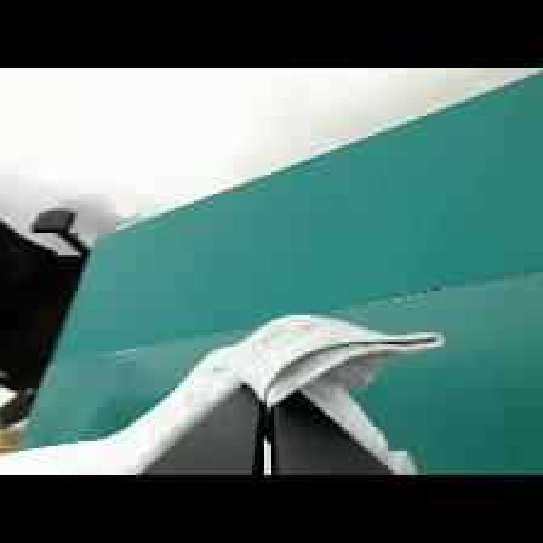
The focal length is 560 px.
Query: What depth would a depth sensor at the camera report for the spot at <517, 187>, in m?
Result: I'd estimate 0.670 meters.
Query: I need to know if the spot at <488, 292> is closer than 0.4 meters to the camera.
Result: No
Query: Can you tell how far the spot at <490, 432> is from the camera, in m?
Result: About 0.566 meters from the camera.
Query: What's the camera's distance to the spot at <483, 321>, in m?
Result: Looks like 0.623 meters.
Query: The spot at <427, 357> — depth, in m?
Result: Roughly 0.641 meters.
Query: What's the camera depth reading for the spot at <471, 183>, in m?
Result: 0.711 meters.
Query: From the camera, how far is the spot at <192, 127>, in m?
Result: That's 1.006 meters.
